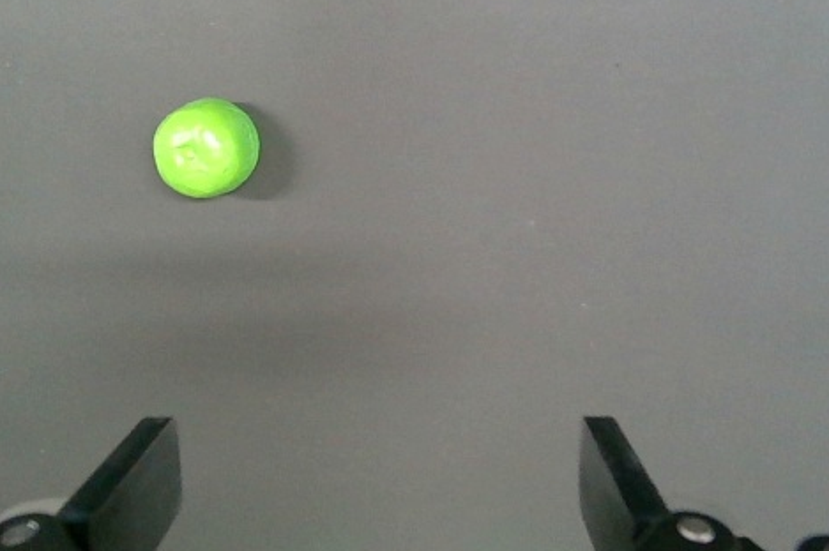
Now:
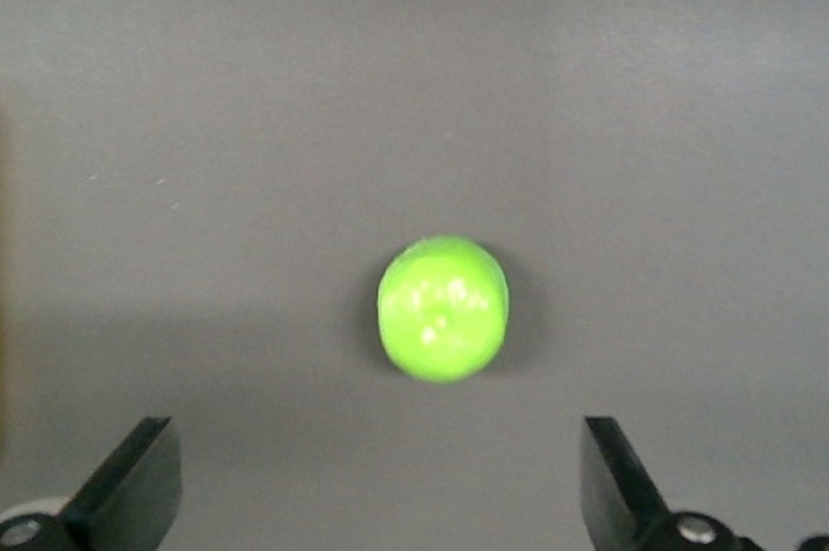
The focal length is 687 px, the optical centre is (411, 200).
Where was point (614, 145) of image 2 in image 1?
[335, 27]
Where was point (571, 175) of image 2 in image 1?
[306, 51]
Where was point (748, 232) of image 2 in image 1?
[438, 90]
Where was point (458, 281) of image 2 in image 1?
[202, 127]
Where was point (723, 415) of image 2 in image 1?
[427, 226]
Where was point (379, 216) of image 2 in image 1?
[168, 86]
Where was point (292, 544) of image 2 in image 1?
[129, 328]
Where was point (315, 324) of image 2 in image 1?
[130, 167]
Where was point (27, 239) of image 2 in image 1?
out of view
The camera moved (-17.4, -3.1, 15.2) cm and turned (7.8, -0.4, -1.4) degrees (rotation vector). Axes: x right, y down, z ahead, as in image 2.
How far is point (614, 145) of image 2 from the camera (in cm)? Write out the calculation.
Same point in image 1: (335, 27)
Lens distortion: small
With the camera's turn undone = (335, 27) rotated by (-7.8, 0.4, 1.4) degrees = (345, 122)
Shift in x = 345 - 614 = -269 px
Pixels from centre = 345 - 411 = -66 px
Depth = (focal length × move right - pixels from centre × move ahead) / shift = (687 × (-17.4) - (-66) × 15.2) / (-269) = (-11953.8 - (-1003.2)) / (-269) = -10950.6 / (-269) = 40.7 cm
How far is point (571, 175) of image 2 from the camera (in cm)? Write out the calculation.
Same point in image 1: (306, 51)
Lens distortion: small
With the camera's turn undone = (306, 51) rotated by (-7.8, 0.4, 1.4) degrees = (315, 144)
Shift in x = 315 - 571 = -256 px
Pixels from centre = 315 - 411 = -96 px
Depth = (focal length × move right - pixels from centre × move ahead) / shift = (687 × (-17.4) - (-96) × 15.2) / (-256) = (-11953.8 - (-1459.2)) / (-256) = -10494.6 / (-256) = 41.0 cm
